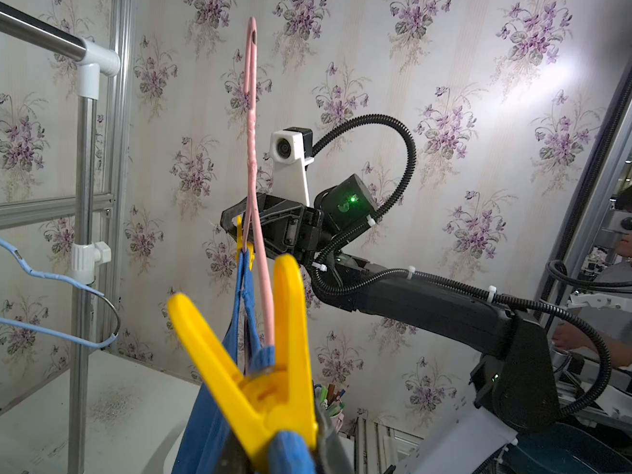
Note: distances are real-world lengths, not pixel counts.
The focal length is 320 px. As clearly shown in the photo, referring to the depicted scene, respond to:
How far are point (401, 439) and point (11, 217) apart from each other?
37.65 inches

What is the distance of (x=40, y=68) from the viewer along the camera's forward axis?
0.574 meters

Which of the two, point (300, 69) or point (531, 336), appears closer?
point (531, 336)

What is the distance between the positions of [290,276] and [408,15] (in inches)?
29.93

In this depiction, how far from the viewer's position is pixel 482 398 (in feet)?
1.323

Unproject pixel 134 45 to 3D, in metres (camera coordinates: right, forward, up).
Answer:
(-0.440, 0.741, 0.430)

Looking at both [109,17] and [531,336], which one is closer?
[531,336]

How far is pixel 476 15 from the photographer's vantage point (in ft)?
2.184

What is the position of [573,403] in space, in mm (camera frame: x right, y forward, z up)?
(273, 375, -168)

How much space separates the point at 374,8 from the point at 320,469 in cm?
79.4

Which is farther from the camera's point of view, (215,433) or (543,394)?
(543,394)

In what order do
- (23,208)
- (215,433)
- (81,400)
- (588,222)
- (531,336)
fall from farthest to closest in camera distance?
1. (588,222)
2. (23,208)
3. (81,400)
4. (531,336)
5. (215,433)

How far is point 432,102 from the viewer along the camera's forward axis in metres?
0.702

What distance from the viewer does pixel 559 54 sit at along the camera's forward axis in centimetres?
65.6

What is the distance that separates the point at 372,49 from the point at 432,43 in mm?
118

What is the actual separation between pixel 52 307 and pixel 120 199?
0.950ft

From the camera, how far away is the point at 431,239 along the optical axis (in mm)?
748

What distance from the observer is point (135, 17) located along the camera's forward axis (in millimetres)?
730

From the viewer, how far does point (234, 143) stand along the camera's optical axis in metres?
0.764

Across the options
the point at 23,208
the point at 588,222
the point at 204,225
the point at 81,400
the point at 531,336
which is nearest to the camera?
the point at 531,336

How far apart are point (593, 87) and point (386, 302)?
0.583 meters

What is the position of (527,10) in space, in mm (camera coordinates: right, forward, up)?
(389, 652, 395)

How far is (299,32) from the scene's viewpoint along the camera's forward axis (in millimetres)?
711
